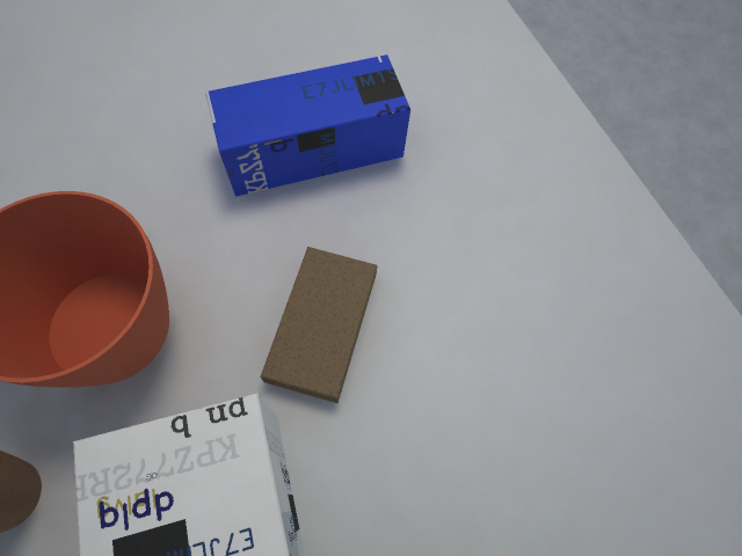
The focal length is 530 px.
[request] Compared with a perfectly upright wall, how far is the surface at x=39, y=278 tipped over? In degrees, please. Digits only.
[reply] 13
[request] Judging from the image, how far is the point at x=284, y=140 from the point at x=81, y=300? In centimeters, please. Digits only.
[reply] 16.3
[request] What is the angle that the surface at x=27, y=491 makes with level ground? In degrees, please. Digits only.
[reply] 83
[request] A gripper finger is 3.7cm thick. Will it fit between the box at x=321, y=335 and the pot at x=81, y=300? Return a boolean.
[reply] True
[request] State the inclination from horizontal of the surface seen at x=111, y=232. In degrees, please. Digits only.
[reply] 79
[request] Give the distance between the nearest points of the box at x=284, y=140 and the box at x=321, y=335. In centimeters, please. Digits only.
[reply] 5.9
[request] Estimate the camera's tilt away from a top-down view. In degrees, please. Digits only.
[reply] 23
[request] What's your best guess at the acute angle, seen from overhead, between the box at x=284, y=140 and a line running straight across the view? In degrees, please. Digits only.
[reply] 17
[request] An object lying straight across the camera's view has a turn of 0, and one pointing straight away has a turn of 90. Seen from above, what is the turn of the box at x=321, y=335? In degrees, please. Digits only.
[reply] 75
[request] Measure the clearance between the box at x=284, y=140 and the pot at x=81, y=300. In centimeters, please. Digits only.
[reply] 6.9
